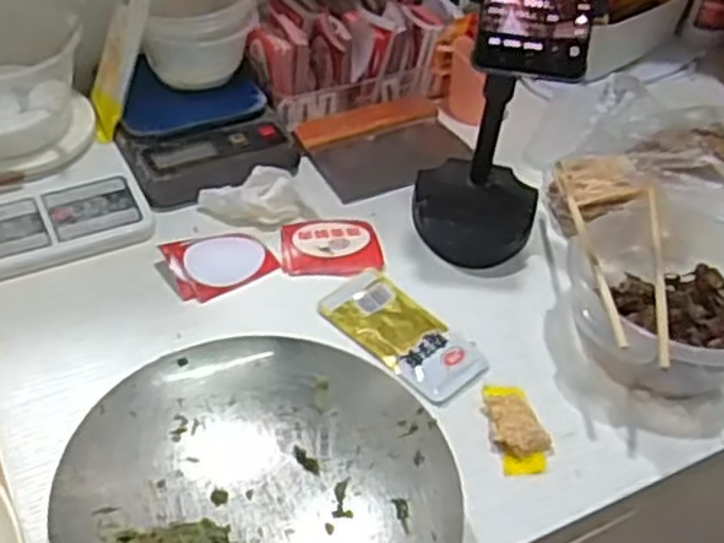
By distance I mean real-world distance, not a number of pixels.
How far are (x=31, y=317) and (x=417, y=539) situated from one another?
0.323m

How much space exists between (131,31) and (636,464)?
50.7 cm

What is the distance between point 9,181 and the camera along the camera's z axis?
2.249 ft

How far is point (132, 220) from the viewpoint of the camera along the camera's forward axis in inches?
26.91

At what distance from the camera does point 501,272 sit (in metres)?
0.701

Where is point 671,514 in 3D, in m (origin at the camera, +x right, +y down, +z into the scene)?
(0.307, 0.242, 0.883)

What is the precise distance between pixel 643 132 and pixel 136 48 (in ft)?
1.410

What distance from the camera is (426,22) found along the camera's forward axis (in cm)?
83.8

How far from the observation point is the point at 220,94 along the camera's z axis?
2.611 feet

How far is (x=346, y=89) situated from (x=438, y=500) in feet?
1.451

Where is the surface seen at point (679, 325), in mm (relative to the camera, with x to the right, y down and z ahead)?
(228, 38, 637)

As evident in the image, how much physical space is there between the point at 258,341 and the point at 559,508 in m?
0.216

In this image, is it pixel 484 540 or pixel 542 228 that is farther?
pixel 542 228

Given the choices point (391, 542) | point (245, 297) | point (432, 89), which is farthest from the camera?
point (432, 89)

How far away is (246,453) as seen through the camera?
537mm

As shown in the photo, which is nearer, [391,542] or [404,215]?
[391,542]

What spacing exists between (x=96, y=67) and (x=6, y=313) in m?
0.249

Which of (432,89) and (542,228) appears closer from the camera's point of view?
(542,228)

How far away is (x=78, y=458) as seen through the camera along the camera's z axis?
488 millimetres

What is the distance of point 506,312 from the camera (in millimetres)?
669

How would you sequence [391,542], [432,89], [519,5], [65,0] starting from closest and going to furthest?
1. [391,542]
2. [519,5]
3. [65,0]
4. [432,89]

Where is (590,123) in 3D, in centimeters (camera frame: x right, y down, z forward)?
(20.5, -13.3, 79.1)

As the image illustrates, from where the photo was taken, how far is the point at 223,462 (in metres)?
0.530
